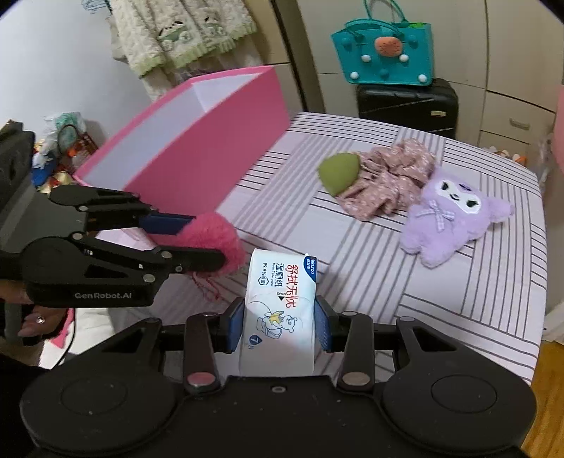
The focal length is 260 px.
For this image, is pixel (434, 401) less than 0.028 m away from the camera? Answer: nope
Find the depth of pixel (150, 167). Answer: It's roughly 0.220 m from the lens.
